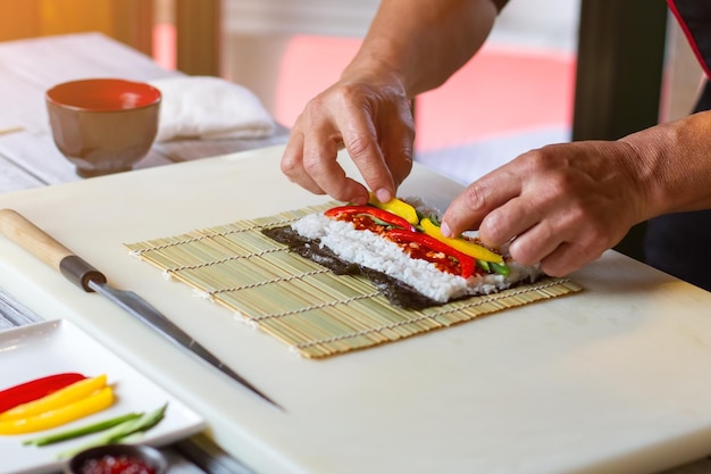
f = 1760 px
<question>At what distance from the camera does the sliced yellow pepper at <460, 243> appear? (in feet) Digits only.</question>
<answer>4.4</answer>
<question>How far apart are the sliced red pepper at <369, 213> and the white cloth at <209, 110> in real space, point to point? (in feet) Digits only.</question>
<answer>1.2</answer>
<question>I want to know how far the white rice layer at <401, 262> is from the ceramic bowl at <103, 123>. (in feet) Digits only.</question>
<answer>1.1</answer>
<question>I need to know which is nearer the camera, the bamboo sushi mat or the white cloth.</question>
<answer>bamboo sushi mat</answer>
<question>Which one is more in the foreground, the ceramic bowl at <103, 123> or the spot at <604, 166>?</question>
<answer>spot at <604, 166></answer>
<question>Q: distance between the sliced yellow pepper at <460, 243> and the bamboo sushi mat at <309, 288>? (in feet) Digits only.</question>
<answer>0.4</answer>
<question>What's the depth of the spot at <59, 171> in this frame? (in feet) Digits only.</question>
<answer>5.2</answer>
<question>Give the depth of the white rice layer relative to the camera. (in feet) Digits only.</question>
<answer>4.4</answer>
